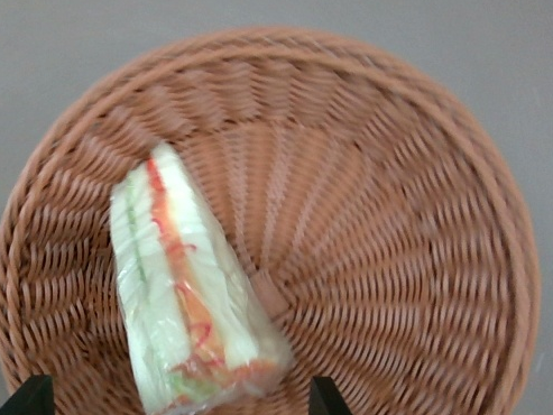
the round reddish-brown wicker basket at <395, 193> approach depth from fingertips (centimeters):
11.0
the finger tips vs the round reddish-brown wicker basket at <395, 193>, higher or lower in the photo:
lower
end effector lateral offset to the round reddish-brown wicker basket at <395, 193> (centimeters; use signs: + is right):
12.0
